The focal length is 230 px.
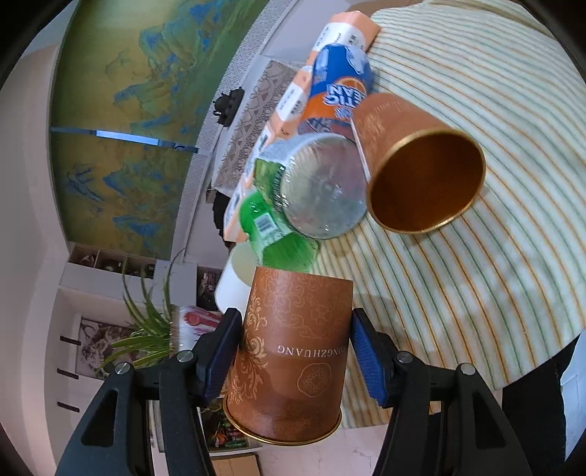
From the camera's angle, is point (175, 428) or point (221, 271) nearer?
point (175, 428)

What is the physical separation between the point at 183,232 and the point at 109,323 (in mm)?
1769

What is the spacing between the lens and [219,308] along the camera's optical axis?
30.0 cm

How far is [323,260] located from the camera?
23.0cm

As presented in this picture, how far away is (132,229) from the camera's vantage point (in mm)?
1981

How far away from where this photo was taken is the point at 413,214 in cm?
13.0

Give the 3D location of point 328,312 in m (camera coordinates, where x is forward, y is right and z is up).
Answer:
(0.100, 0.016, -0.027)

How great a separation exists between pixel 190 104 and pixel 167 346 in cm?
161.4

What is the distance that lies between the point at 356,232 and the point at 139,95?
184.3cm

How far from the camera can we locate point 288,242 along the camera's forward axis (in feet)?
0.715

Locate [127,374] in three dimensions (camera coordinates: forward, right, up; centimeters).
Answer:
(5.4, -5.8, -4.2)

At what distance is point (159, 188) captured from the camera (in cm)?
172.2

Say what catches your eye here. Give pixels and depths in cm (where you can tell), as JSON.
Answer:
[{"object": "striped tablecloth", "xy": [494, 256]}, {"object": "clear bottle", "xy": [318, 190]}, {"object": "brown cup", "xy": [290, 357], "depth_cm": 9.1}]

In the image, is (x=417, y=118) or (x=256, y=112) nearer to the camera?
(x=417, y=118)

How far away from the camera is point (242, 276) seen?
250 mm

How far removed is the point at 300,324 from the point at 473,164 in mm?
124

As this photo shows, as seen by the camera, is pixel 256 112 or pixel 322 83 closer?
pixel 322 83

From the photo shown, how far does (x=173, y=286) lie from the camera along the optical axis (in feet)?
7.747
